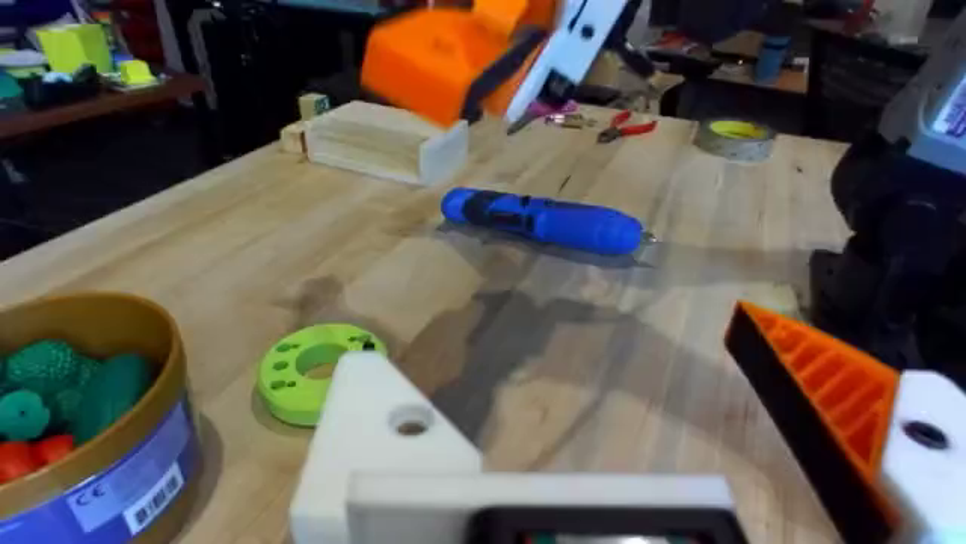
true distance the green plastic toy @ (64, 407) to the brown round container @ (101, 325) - 5.2 centimeters
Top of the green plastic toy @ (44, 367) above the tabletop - 8.6 centimeters
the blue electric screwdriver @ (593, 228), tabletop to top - 4.2 centimeters
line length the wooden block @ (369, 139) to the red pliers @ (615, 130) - 39.2 centimeters
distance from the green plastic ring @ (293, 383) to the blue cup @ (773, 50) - 324.4 centimeters
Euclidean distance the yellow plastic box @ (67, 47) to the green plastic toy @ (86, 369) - 136.9 centimeters
